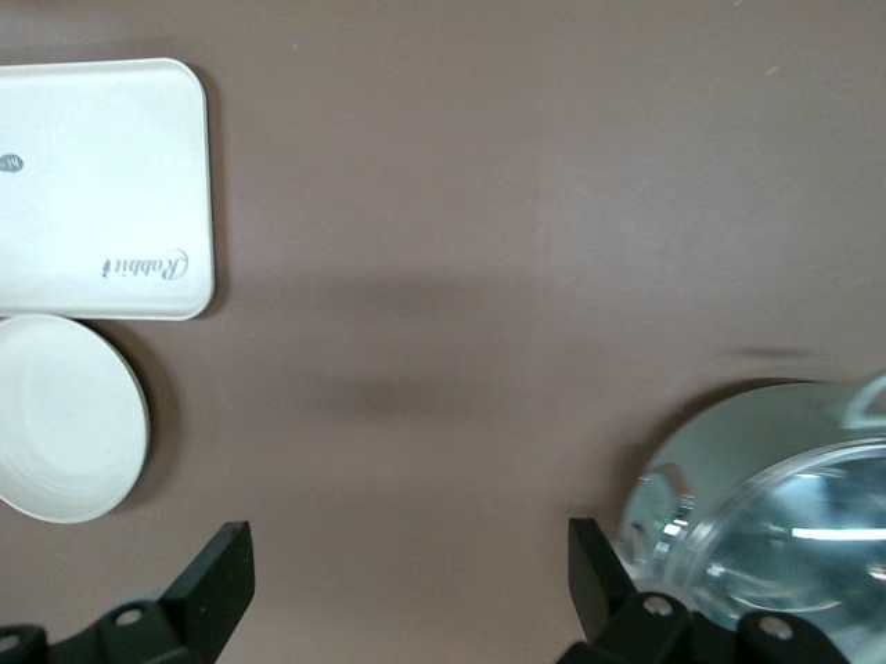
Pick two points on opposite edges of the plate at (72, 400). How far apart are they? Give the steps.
True span ≈ 19.4 cm
Edges: (74, 321), (74, 522)
Apparent span = 522 − 321 = 201 px
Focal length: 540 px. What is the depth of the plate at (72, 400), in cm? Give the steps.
Distance from the camera = focal length × true span / apparent span = 540 × 19.4 / 201 = 52.1 cm
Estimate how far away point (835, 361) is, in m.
0.401
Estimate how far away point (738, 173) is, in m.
0.394
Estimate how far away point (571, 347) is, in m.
0.430
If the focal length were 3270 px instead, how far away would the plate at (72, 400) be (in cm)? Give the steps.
Distance from the camera = focal length × true span / apparent span = 3270 × 19.4 / 201 = 315.6 cm
